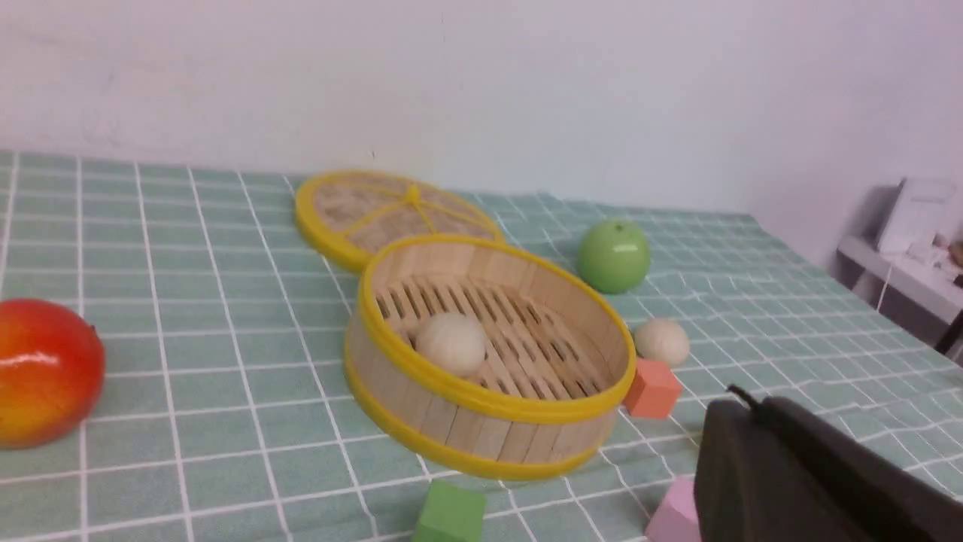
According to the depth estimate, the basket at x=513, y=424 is 0.43 m from the camera.
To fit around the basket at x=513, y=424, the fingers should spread 0.19 m.
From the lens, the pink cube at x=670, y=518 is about 0.44 m away.
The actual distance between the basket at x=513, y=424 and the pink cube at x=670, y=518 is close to 0.12 m.
